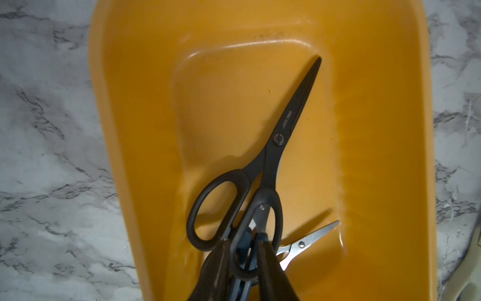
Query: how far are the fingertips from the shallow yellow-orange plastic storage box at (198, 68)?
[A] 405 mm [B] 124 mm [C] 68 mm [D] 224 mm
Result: B
